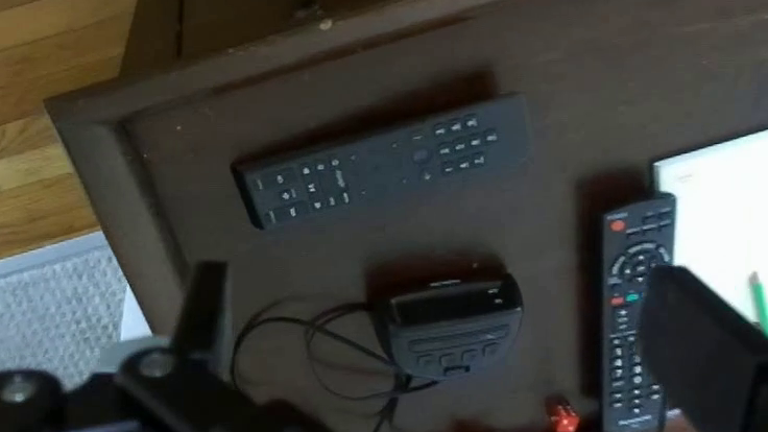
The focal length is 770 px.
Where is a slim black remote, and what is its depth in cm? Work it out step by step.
Pixel: (388, 162)
Edges: (244, 201), (526, 129)
Size in the image = √((526 − 244)² + (201 − 129)²) = 291 px
True size ≈ 17.5 cm
Distance from the camera = focal length × true size / size in the image = 770 × 17.5 / 291 = 46.3 cm
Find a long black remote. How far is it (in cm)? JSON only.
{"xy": [622, 325], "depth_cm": 54.8}
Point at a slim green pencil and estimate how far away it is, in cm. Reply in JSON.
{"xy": [762, 302], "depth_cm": 56.8}
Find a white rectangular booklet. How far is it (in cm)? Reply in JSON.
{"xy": [753, 199], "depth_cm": 52.8}
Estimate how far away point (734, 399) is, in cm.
12.8
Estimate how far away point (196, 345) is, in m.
0.126
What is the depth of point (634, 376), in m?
0.573
